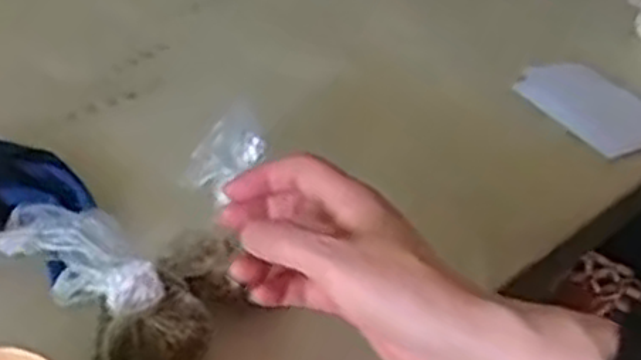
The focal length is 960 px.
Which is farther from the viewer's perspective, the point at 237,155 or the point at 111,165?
the point at 111,165

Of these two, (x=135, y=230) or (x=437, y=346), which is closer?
(x=437, y=346)

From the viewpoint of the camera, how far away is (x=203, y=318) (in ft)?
1.642

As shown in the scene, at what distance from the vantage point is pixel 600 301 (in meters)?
1.063

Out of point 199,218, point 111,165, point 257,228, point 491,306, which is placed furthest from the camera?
point 111,165

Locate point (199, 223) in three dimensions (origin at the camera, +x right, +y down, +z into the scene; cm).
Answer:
(-7.2, 2.6, 57.3)

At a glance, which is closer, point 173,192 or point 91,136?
point 173,192

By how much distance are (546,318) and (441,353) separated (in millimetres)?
49

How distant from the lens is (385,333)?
0.443 metres

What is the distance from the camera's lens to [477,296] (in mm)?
426

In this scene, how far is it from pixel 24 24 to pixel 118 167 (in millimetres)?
205

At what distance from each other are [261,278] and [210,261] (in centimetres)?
5.0

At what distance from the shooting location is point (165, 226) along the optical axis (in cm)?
60.1

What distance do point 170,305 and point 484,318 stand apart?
0.555 feet

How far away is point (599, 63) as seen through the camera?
894mm

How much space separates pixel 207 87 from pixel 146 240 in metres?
0.169

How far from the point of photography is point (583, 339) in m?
0.417

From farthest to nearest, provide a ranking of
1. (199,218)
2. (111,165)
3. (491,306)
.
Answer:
(111,165), (199,218), (491,306)

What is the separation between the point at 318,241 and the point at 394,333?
54 millimetres

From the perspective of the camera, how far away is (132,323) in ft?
1.606

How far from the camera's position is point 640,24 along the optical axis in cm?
86.1

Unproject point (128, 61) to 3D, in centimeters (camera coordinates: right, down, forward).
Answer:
(-15.0, -9.2, 74.6)

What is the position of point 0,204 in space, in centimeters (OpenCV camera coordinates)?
(-19.0, 1.5, 57.4)
